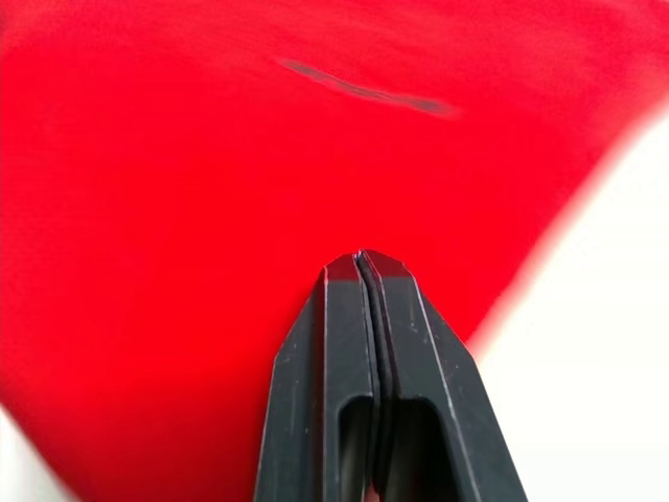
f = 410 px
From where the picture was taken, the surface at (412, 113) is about 0.134 m away.
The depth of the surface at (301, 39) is 0.150 m.
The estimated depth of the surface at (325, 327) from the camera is 0.064 m.
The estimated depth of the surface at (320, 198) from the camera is 0.115 m.
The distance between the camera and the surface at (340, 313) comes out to 0.067 m.
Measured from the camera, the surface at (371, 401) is 0.056 m away.
